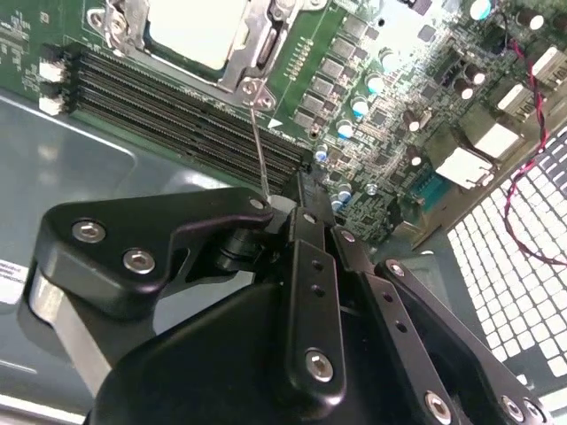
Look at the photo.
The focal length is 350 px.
The picture puts the motherboard near [390, 116] at a depth of 19.6 centimetres.
The cpu near [197, 30] and point [135, 157] sit about 8.8 centimetres from each other.
The camera sees the cpu near [197, 30] at a depth of 16.9 centimetres.
The range from the camera to point [262, 388] is 6.2 centimetres.
Between point [511, 288] and point [41, 311], the greater distance from the camera belongs to point [511, 288].
Looking through the camera, point [223, 278] is about 11.1 centimetres away.
The picture puts point [391, 73] at a depth of 18.0 centimetres.
